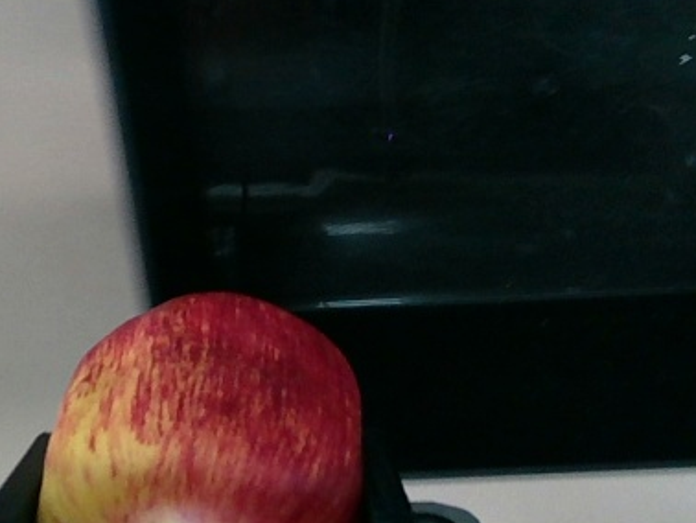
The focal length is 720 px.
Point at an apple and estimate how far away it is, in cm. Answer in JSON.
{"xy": [199, 507], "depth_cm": 11.7}
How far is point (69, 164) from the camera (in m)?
0.323
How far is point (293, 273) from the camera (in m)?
0.344
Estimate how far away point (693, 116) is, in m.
0.305
